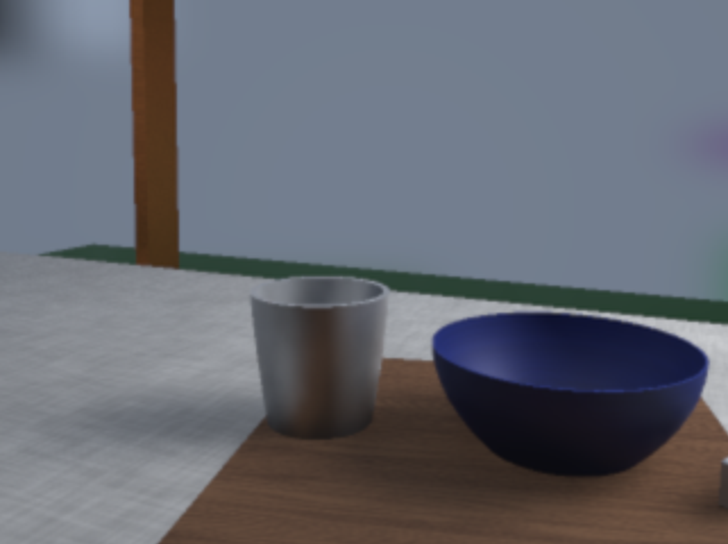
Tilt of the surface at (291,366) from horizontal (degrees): 83 deg
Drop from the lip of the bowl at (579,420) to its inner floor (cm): 5 centimetres
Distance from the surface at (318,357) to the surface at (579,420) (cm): 14 centimetres
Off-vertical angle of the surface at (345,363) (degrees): 7 deg
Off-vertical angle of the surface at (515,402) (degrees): 12 deg
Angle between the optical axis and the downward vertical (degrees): 79 deg
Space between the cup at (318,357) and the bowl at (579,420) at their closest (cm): 3 centimetres
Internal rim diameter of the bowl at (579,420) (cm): 14 centimetres
